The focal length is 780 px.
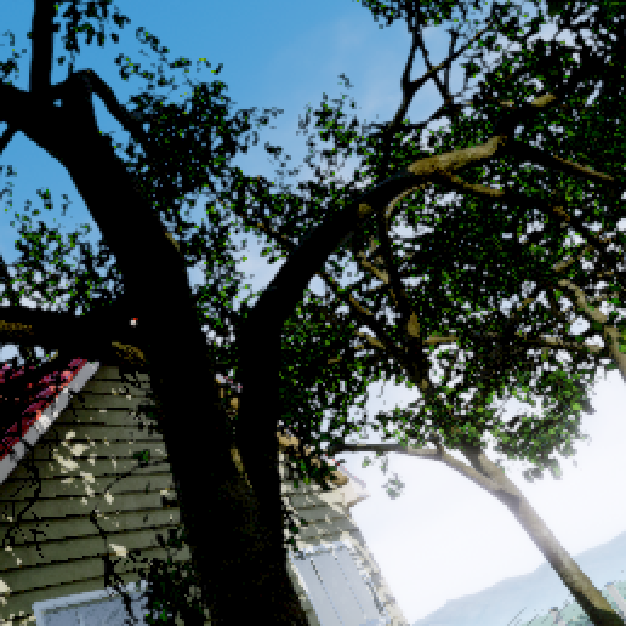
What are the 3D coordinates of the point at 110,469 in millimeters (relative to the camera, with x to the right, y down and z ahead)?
(-2718, 2040, 9833)

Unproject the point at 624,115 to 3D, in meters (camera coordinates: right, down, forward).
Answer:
(2.97, -2.02, 8.74)

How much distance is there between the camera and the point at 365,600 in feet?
42.9

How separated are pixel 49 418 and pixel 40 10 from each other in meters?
5.57

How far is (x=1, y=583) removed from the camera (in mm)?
7496

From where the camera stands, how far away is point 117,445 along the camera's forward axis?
33.6ft

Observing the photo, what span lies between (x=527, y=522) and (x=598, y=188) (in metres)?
15.8

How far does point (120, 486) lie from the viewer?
9.80m

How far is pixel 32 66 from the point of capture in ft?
16.2

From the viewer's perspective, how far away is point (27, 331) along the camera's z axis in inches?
173

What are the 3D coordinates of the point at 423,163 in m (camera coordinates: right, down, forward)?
(0.72, -1.11, 6.02)

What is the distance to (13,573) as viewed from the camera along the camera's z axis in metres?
7.69

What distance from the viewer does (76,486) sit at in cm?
916

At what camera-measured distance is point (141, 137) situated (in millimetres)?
8623
